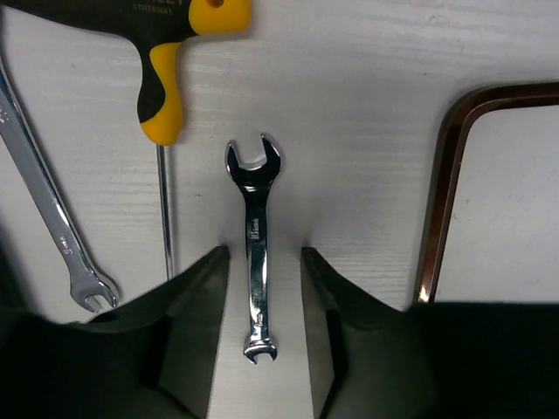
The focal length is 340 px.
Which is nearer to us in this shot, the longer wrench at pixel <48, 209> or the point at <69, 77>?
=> the point at <69, 77>
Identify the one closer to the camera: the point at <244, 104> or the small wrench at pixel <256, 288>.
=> the point at <244, 104>
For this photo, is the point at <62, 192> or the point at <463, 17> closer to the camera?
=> the point at <463, 17>
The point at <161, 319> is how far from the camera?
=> 7.0 cm
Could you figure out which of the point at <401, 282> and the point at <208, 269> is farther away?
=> the point at <401, 282>
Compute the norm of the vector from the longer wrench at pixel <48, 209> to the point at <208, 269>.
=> 7.4 cm
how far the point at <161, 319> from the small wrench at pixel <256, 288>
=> 8.8 cm
